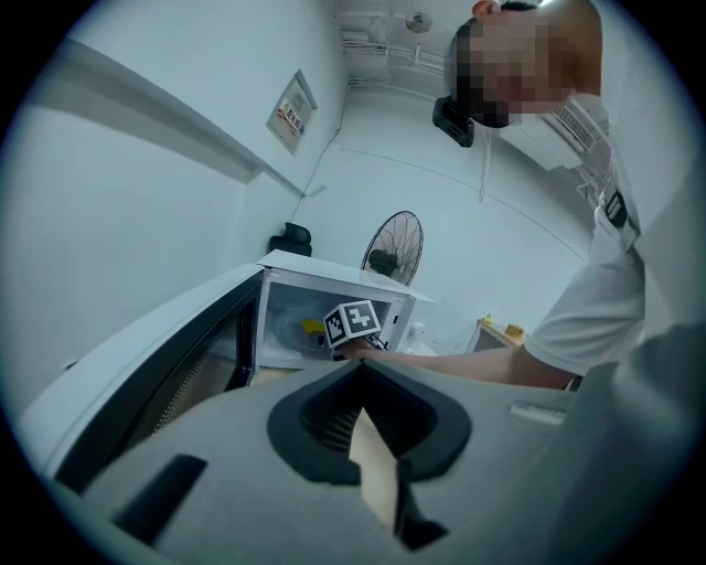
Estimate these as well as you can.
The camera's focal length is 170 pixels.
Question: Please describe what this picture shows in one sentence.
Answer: A fisheye view of a pale-walled room in which a person with a blurred face reaches into an open microwave-like appliance, with a fan in the background.

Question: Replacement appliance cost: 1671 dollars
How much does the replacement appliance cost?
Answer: 1671 dollars

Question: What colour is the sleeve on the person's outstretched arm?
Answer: White

Question: What's the range from the camera to the spot near [312, 327]? A rough figure will do.
Answer: The camera is separated from the spot near [312, 327] by 18 inches.

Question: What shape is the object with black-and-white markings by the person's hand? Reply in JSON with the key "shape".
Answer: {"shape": "cube"}

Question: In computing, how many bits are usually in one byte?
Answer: Eight bits

